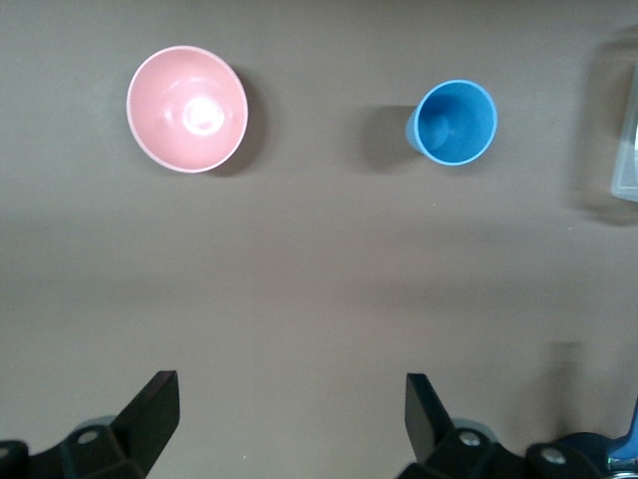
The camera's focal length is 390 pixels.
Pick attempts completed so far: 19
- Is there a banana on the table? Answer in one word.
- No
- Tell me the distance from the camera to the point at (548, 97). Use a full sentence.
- The distance between the camera and the point at (548, 97) comes out to 48.3 cm.
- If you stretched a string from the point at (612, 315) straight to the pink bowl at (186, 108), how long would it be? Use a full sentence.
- Going straight from the point at (612, 315) to the pink bowl at (186, 108) covers 64.9 cm.
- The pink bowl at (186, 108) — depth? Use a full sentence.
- The pink bowl at (186, 108) has a depth from the camera of 47.4 cm.
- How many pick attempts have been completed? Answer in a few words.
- 19 pick attempts
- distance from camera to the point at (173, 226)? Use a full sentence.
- Judging by eye, the point at (173, 226) is 51.8 cm from the camera.
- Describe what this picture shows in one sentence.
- A pink bowl and a blue cup sit on a plain greyish surface, with black mechanical parts along the bottom and part of a pale, translucent object at the right edge.
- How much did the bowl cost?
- I can't tell the bowl's price from the photo.
